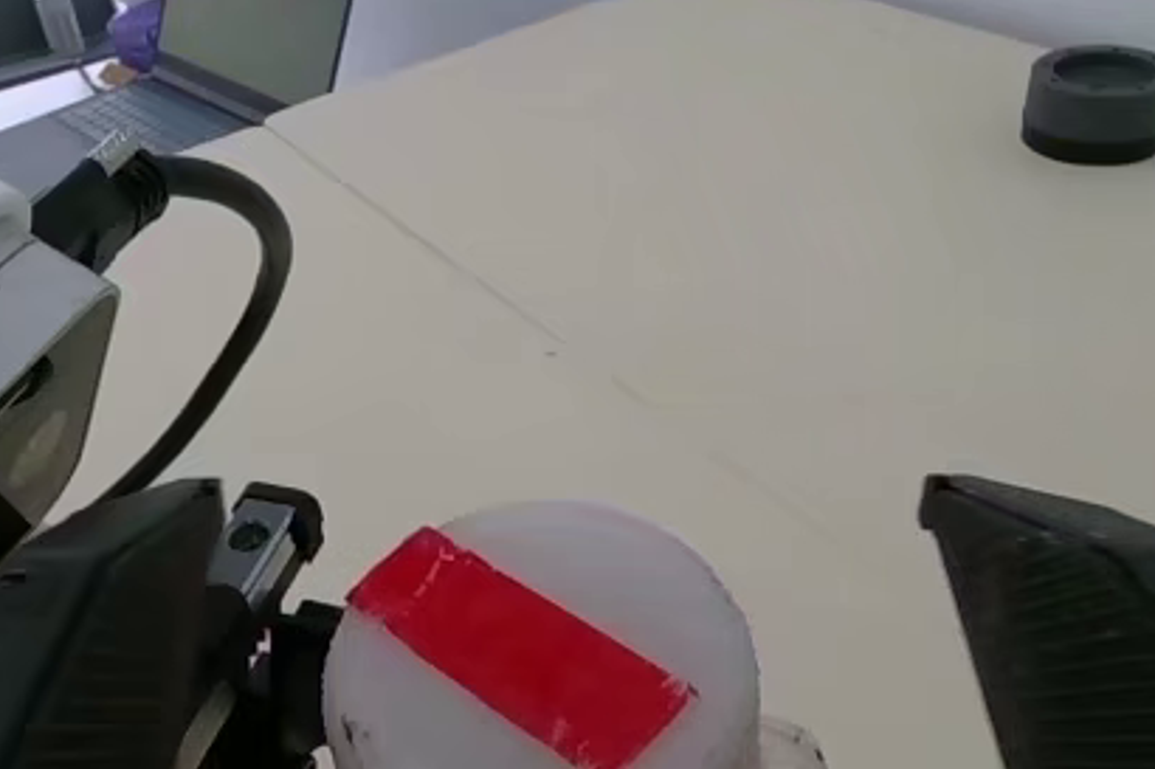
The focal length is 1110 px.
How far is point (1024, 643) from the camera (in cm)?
8.5
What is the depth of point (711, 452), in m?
0.404
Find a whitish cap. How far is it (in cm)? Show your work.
Pixel: (539, 736)
Edges: (335, 755), (758, 738)
Size in pixels = √((758 − 335)² + (755 − 738)²) = 423 px
True size ≈ 3.8 cm
Depth = focal length × true size ÷ size in pixels = 1110 × 3.8 ÷ 423 = 10.0 cm
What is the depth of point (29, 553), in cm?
7.7
